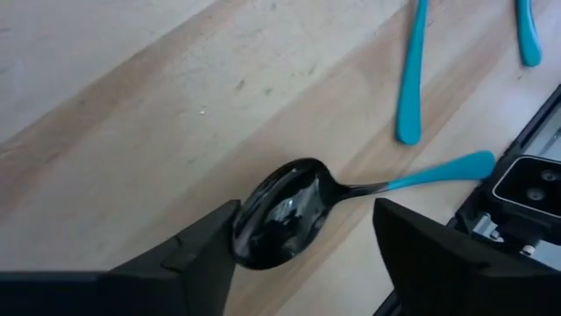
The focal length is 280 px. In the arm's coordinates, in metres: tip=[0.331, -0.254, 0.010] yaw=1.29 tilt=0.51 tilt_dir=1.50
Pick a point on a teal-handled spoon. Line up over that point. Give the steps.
Teal-handled spoon: pixel (289, 211)
Where the gripper would land: (309, 210)
Offset right in the image ≈ -0.009 m
Offset up in the image ≈ 0.003 m
Image right, in the arm's axes = (cos(yaw), sin(yaw)) = (cos(1.29), sin(1.29)) = (0.277, 0.961)
Image up, in the arm's axes = (-sin(yaw), cos(yaw)) = (-0.961, 0.277)
Move = offset right * image right + offset up * image up = -0.009 * (0.277, 0.961) + 0.003 * (-0.961, 0.277) = (-0.005, -0.008) m
Target = tip + move = (0.331, -0.254) + (-0.005, -0.008) = (0.326, -0.262) m
Length of the move = sqrt((-0.005)^2 + (-0.008)^2) = 0.009 m
Already lined up (within 0.02 m)? 0.009 < 0.02, so yes
